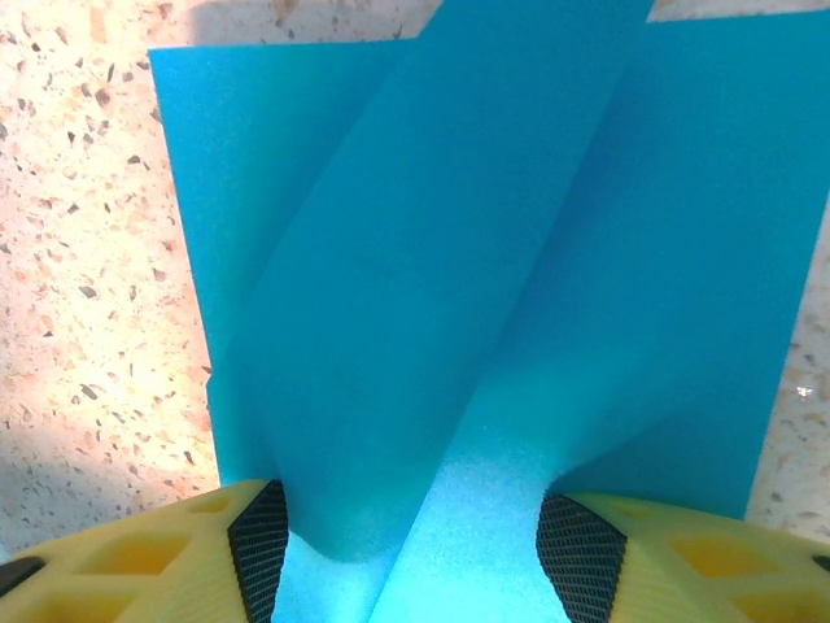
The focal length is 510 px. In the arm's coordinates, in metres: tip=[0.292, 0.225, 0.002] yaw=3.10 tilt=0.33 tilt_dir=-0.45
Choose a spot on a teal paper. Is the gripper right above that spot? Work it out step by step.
Teal paper: at (405, 314)
Going straight down, the gripper lands at: (424, 505)
Error right in the picture ≈ -0.003 m
Error up in the picture ≈ 0.037 m
Picture right, in the arm's axes = (cos(yaw), sin(yaw)) = (cos(3.10), sin(3.10)) = (-0.999, 0.042)
Picture up, in the arm's axes = (-sin(yaw), cos(yaw)) = (-0.042, -0.999)
Move = error right × picture right + error up × picture up = -0.003 × (-0.999, 0.042) + 0.037 × (-0.042, -0.999) = (0.001, -0.037) m
Goal = tip + move = (0.292, 0.225) + (0.001, -0.037) = (0.293, 0.188) m
Distance to move = √(0.001² + (-0.037)²) = 0.037 m
Lined up (within 0.02 m)? 0.037 ≥ 0.02, so no
